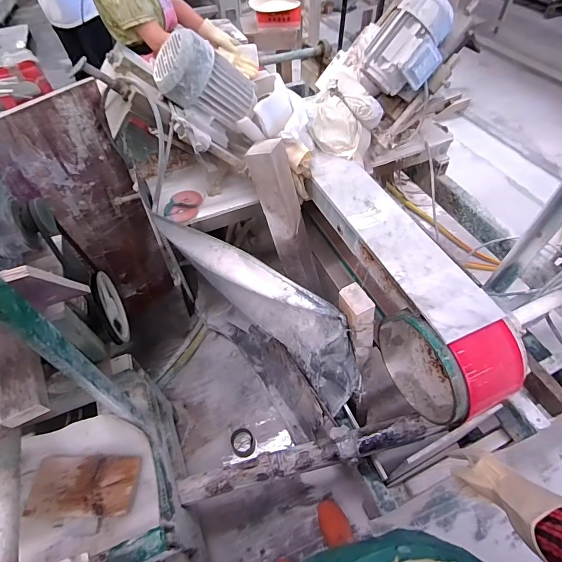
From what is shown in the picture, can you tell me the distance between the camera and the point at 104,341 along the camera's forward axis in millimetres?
941

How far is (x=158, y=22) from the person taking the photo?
1196 mm

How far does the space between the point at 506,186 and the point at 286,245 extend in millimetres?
1896

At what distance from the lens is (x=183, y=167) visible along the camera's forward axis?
111.6 cm

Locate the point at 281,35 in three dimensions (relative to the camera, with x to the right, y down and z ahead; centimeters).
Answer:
(0.1, -132.3, 189.8)

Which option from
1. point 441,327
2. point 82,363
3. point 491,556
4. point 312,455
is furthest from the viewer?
point 491,556

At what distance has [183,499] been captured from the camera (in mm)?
909

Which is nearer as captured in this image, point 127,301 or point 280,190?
point 280,190

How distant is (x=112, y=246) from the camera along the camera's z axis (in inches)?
49.06

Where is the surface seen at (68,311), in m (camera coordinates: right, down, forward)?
(-0.476, 0.068, 0.787)

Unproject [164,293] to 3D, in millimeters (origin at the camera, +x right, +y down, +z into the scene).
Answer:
(-517, 57, 1556)

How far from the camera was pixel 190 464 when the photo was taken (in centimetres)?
119.0

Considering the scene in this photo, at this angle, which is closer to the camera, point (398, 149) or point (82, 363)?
point (82, 363)

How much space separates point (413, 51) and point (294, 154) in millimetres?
395

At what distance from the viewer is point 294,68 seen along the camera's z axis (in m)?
2.191

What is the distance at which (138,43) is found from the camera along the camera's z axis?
4.063 ft

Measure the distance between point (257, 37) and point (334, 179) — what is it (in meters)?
1.410

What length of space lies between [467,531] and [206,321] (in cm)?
114.7

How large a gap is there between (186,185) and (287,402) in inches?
33.14

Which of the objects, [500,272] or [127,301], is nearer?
[500,272]

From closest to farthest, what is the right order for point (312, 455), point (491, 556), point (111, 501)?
point (111, 501) → point (312, 455) → point (491, 556)

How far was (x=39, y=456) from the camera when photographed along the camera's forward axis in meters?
0.855

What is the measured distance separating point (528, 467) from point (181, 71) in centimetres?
159.5
